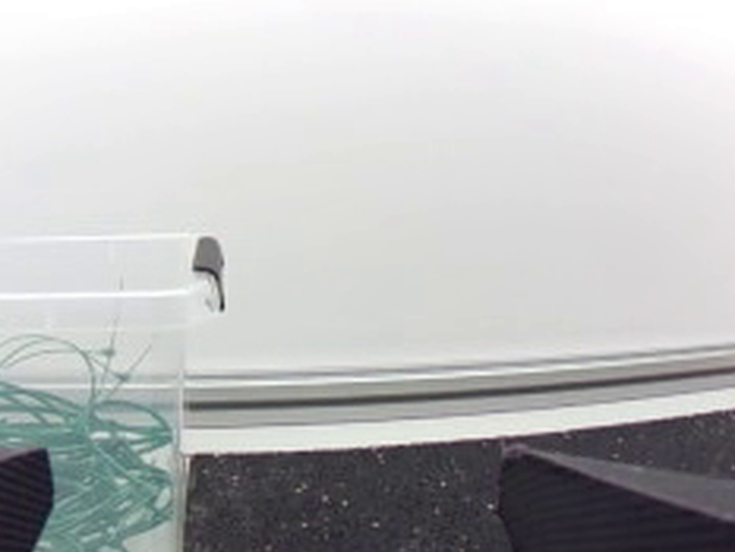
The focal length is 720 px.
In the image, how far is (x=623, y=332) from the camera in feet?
2.338

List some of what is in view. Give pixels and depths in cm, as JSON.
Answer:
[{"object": "bin", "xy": [4, 395], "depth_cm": 30.0}]

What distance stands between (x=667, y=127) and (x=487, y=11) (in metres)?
0.225

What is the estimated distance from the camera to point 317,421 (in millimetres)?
607

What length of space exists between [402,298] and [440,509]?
0.249m

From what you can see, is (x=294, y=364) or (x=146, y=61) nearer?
(x=146, y=61)

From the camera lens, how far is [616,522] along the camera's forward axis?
2.95 inches

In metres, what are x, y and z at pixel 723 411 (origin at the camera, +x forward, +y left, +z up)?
(0.598, -0.333, -0.123)

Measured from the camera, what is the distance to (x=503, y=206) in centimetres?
65.7

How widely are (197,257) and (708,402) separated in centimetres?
55.3

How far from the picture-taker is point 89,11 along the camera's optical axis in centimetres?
54.4

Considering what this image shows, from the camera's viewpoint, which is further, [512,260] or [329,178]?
[512,260]

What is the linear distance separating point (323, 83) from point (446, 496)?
13.92 inches

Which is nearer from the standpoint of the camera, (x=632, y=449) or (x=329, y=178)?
(x=632, y=449)

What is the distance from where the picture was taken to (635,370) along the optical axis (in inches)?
26.50

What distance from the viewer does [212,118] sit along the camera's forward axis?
1.923ft

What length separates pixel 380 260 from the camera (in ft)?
2.108

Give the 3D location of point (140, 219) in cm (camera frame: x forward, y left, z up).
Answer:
(59.0, 19.4, 4.9)
